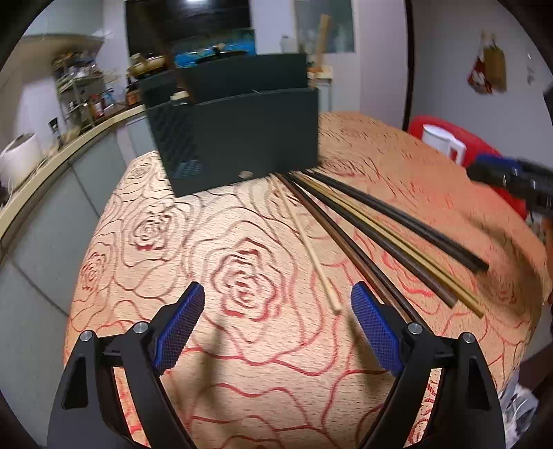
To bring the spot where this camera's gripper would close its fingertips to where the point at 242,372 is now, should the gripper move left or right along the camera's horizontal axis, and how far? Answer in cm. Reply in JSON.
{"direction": "left", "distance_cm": 2.1}

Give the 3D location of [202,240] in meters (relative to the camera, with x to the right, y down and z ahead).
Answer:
(-0.073, 0.011, 0.201)

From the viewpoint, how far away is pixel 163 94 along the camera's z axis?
0.17m

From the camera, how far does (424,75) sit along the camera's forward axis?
1289 mm

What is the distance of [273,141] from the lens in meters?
0.25

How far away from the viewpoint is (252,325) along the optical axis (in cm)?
13.6

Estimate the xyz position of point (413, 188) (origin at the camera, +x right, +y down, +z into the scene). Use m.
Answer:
(0.185, -0.055, 0.242)

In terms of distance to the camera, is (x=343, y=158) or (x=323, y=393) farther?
(x=343, y=158)

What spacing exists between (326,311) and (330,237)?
0.07 meters

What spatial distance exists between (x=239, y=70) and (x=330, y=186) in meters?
0.19

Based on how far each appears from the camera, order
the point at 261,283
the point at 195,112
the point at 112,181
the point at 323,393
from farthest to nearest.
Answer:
the point at 112,181 > the point at 195,112 > the point at 261,283 > the point at 323,393

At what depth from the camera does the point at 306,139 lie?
25.4 centimetres

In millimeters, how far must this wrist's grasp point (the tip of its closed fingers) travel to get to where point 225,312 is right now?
47

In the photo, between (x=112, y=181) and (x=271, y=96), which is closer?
(x=271, y=96)

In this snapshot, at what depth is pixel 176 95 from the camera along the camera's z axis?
18.0 cm

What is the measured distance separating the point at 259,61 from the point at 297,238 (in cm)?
22.2

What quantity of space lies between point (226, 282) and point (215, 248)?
41 millimetres

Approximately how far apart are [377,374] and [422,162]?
35.2 cm

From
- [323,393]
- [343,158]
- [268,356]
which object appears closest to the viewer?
[323,393]

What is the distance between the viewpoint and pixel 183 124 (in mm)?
203

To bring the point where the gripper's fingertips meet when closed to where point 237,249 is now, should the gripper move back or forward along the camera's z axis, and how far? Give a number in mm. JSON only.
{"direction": "forward", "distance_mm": 58}

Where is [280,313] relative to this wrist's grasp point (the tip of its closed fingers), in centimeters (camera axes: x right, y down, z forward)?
(0.3, 2.4, 1.1)

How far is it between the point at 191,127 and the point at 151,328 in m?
0.21

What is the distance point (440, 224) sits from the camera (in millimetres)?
189

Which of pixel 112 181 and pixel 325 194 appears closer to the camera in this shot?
pixel 325 194

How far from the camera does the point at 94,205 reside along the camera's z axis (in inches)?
23.91

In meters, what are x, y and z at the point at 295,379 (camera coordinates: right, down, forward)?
(0.012, 0.092, 0.106)
